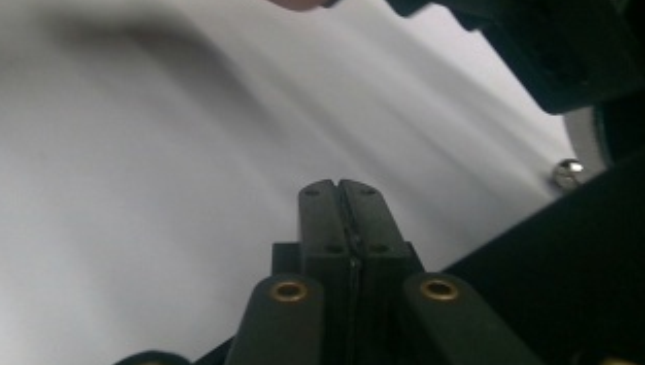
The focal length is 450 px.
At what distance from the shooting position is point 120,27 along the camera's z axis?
0.168 metres

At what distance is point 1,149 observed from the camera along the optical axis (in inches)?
4.89

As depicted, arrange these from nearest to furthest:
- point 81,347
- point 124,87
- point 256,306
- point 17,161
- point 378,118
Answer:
point 256,306 < point 81,347 < point 17,161 < point 124,87 < point 378,118

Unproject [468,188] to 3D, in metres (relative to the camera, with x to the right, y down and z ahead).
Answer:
(0.051, 0.002, 0.160)

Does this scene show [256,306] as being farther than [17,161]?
No

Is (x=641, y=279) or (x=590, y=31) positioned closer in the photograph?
(x=641, y=279)

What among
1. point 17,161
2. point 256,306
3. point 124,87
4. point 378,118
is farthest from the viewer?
point 378,118

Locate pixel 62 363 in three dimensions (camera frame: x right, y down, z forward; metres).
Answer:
(-0.058, 0.041, 0.096)

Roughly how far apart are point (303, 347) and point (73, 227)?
3.43 inches

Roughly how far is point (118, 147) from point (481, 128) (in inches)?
5.30

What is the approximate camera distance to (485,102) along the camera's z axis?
0.633ft

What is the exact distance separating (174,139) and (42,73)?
0.170 feet

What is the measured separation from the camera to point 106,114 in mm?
141

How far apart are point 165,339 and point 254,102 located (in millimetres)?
88

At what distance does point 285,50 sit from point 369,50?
0.038 metres

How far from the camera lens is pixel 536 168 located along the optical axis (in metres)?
0.175

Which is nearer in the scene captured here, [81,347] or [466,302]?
[466,302]

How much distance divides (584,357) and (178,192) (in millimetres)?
107

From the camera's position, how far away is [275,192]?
0.139 m

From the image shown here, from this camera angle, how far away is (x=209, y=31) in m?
0.179

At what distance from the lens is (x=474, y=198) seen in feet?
0.516

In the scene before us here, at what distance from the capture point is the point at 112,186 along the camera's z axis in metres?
0.126

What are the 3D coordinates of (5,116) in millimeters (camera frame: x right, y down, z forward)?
(-97, -20, 131)
